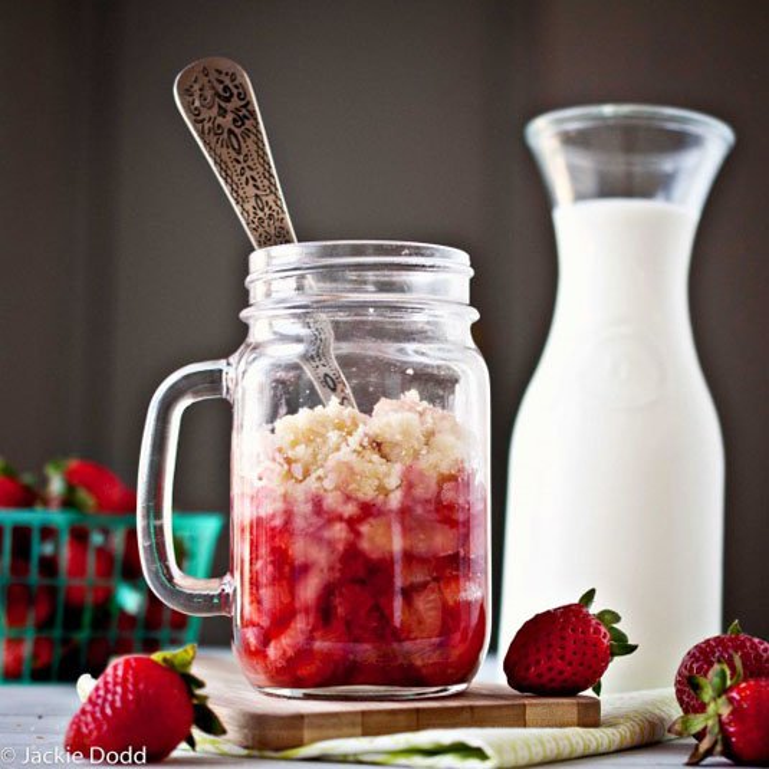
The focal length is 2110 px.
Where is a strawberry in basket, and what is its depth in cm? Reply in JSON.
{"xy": [88, 487], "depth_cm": 81.2}
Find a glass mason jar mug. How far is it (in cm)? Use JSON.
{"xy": [345, 475], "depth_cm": 59.5}
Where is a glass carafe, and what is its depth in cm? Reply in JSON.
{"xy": [623, 390], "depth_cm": 74.3}
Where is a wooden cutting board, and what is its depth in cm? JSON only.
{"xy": [375, 716], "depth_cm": 57.1}
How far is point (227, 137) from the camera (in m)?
0.624
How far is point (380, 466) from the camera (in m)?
0.595
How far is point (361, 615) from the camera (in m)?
0.589
